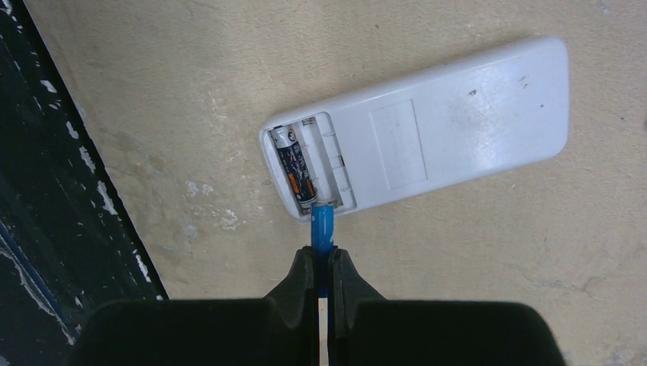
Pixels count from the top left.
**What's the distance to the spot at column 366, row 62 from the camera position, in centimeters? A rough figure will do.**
15 cm.

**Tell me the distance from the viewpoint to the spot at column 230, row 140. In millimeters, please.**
160 mm.

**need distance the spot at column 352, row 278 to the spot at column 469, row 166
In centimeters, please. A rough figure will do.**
8 cm.

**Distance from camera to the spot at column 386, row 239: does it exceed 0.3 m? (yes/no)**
No.

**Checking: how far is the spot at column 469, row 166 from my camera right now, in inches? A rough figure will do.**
6 in.

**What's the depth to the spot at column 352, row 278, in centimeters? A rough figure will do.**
10 cm.

